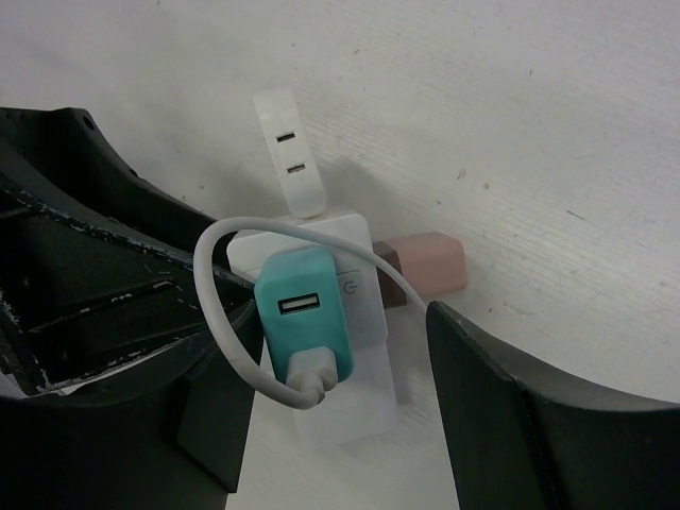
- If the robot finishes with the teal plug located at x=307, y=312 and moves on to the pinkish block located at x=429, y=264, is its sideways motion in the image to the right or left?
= right
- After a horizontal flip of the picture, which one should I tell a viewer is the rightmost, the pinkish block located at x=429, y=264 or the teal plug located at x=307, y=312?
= the teal plug
